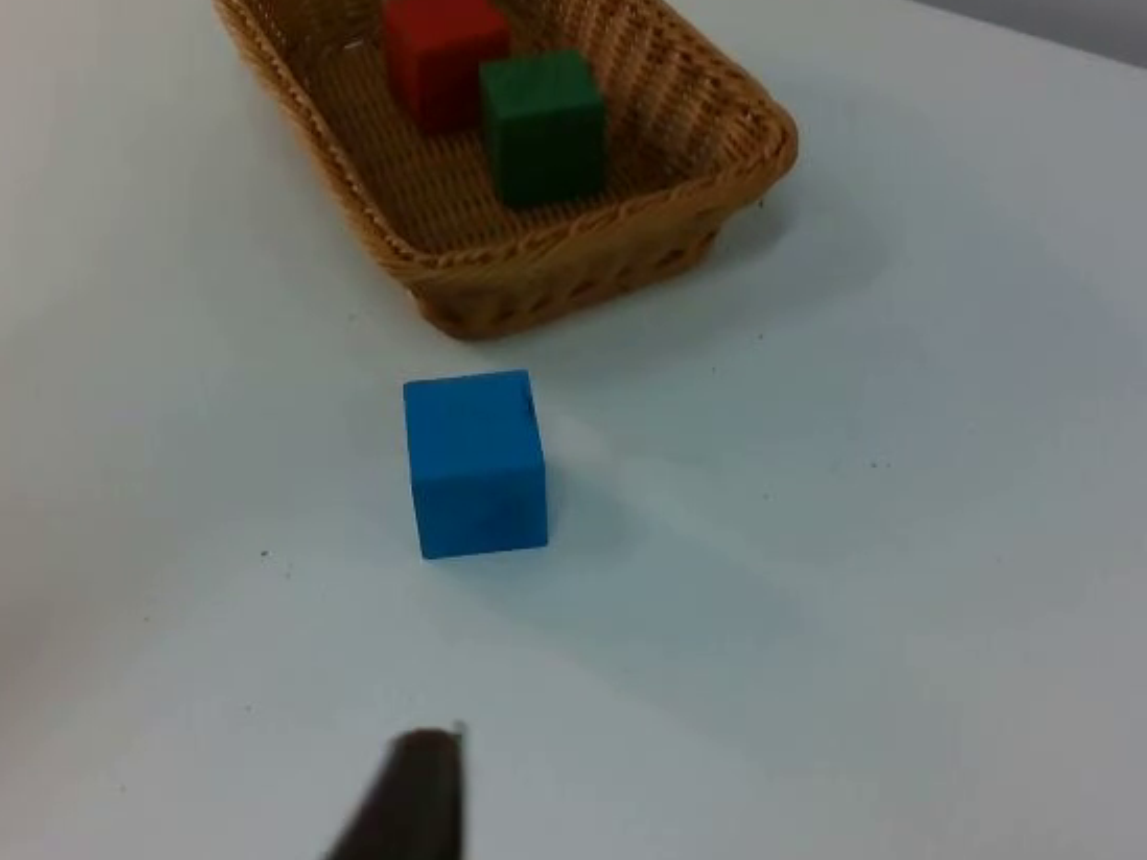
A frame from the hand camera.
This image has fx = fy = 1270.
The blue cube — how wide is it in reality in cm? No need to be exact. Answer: 5 cm.
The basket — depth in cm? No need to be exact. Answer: 51 cm.
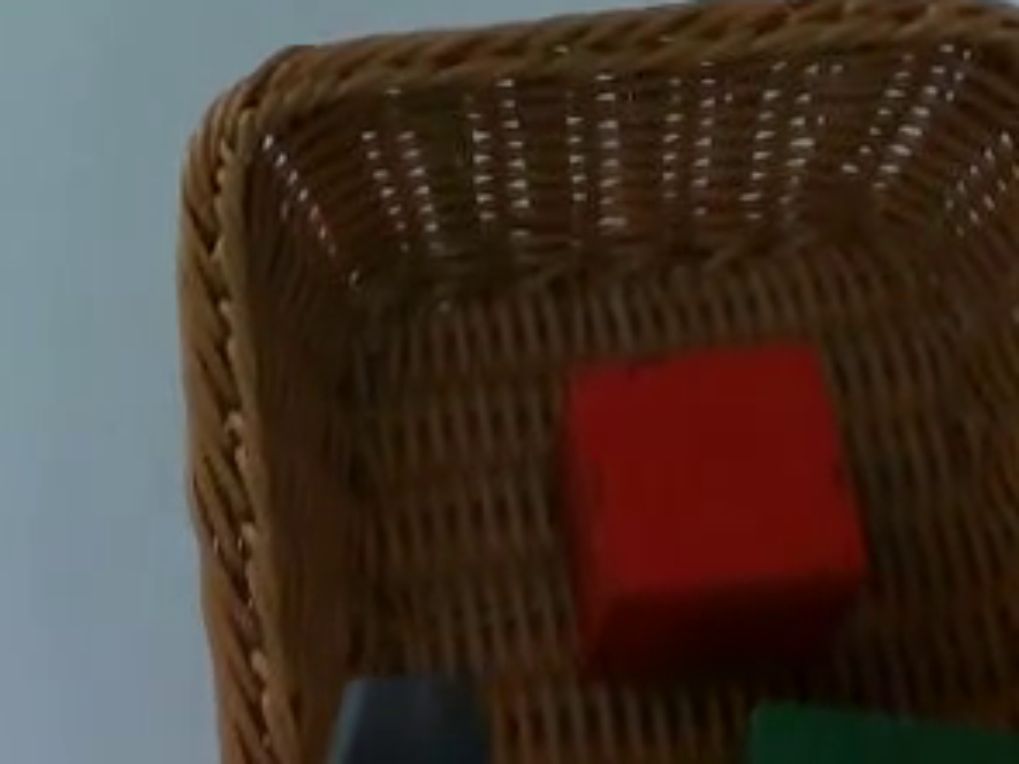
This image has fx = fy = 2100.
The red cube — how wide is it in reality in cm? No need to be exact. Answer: 5 cm.
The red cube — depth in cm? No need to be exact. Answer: 40 cm.
